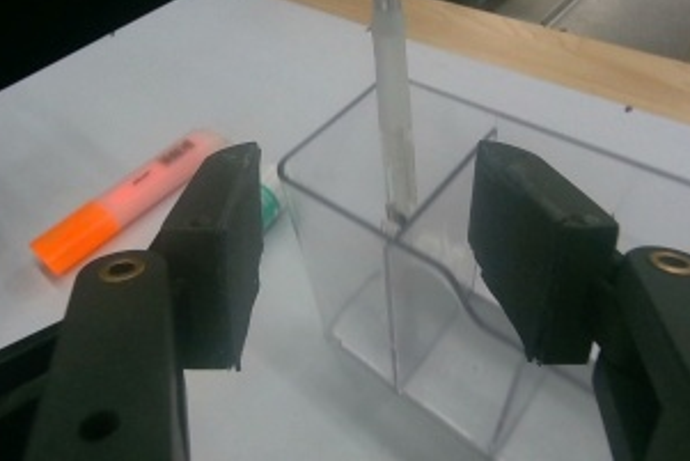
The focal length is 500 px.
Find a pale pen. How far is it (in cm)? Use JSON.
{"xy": [395, 118], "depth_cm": 17.1}
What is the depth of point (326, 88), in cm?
35.6
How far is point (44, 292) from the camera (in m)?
0.256
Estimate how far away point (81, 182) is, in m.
0.313
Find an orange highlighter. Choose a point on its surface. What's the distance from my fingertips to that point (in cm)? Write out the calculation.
Where the fingertips would meet: pixel (371, 214), depth ≈ 11.2 cm
Orange highlighter: pixel (122, 205), depth ≈ 27.4 cm
Forward = object depth − fingertip depth = 27.4 − 11.2 = 16.2 cm
Right of the fingertips ≈ -12.4 cm
Down from the fingertips ≈ 0.4 cm
Distance = √(forward² + right² + down²) = √(16.2² + (-12.4)² + 0.4²) = 20.4 cm
